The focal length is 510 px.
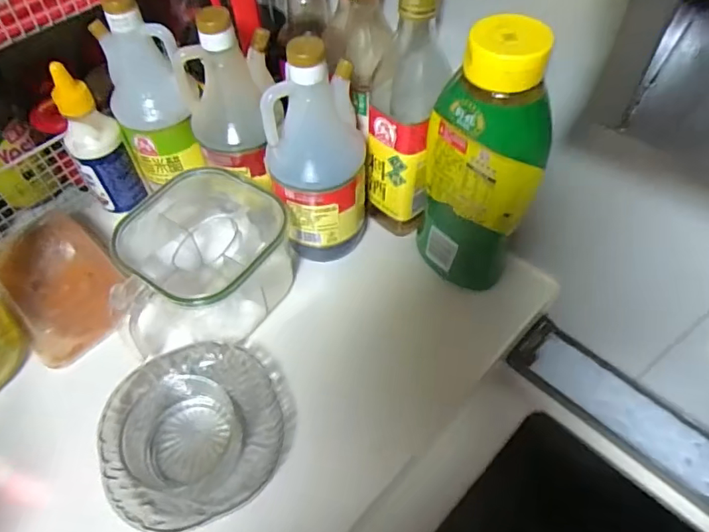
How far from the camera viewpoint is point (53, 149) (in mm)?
518

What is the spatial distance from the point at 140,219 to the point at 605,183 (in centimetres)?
38.5

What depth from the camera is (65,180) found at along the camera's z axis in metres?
0.545

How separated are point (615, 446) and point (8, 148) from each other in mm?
683

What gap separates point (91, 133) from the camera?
48.4 centimetres

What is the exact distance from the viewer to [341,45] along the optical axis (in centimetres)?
43.6

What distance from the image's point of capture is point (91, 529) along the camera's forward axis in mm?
514

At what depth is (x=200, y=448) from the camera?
41.6cm

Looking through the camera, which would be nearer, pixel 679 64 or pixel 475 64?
pixel 679 64

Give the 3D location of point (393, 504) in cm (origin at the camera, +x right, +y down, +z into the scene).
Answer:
(3.4, 21.6, 46.3)

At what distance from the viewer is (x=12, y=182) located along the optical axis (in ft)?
1.655

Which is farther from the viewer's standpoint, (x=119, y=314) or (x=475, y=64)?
(x=119, y=314)

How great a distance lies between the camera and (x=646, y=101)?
282 millimetres

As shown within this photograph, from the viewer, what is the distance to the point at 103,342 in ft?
1.589

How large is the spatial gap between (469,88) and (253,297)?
26.9cm

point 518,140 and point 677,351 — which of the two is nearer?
point 518,140

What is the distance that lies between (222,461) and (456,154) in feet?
1.015

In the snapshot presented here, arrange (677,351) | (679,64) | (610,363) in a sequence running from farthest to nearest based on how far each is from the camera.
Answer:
1. (610,363)
2. (677,351)
3. (679,64)

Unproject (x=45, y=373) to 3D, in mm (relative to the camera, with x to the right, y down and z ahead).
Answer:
(-290, 101, 458)

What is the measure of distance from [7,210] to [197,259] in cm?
22.1

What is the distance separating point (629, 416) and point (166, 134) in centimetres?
52.7

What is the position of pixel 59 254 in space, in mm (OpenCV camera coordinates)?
(-302, -12, 500)

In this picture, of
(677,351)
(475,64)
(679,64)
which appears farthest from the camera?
(677,351)
